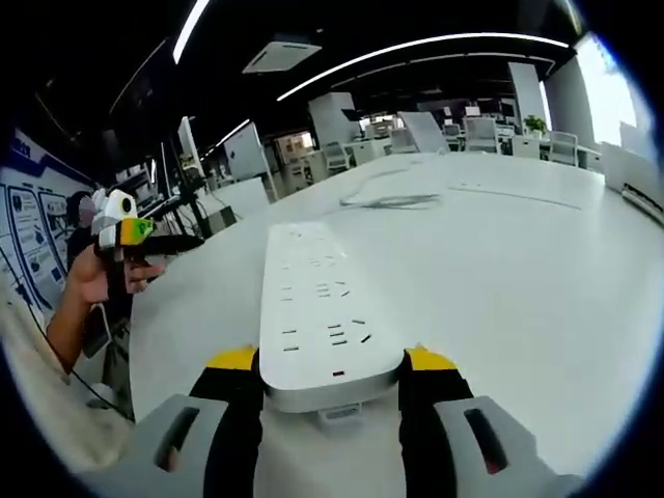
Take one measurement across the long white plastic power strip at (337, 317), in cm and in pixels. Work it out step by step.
Real size ~ 7.1 cm
Opposite edges: (260, 317), (384, 317)
Apparent size = 384 - 260 = 124 px
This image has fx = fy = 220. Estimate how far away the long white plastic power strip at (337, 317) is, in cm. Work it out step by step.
Distance from the camera = focal length * real size / apparent size = 220 * 7.1 / 124 = 12.6 cm
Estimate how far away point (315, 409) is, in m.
0.08
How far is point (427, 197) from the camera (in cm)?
35.7
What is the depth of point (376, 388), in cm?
8.6
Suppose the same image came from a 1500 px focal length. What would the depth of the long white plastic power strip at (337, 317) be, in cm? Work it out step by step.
Distance from the camera = focal length * real size / apparent size = 1500 * 7.1 / 124 = 85.9 cm
